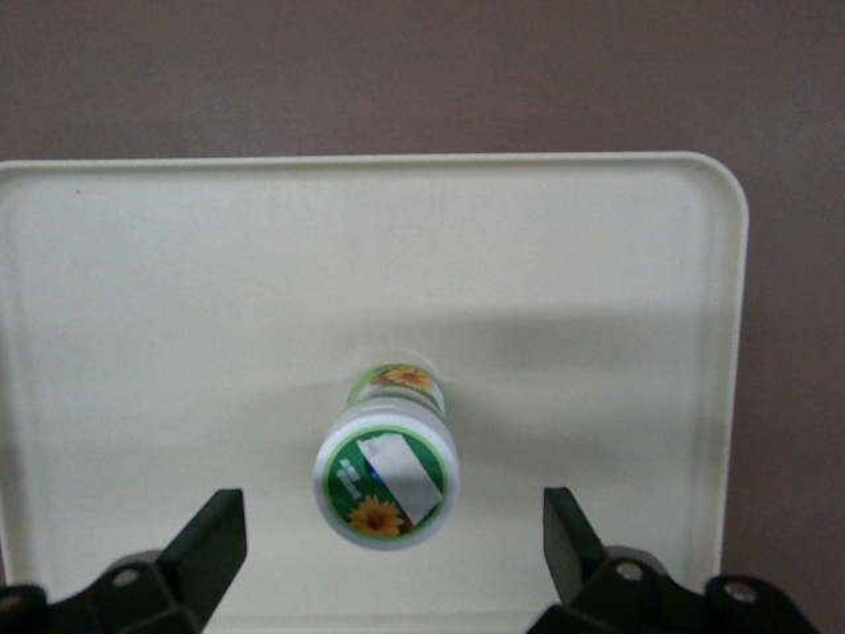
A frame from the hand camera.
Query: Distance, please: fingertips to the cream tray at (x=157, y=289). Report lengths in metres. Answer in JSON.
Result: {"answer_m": 0.178}
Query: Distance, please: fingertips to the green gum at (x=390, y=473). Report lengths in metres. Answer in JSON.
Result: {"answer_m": 0.030}
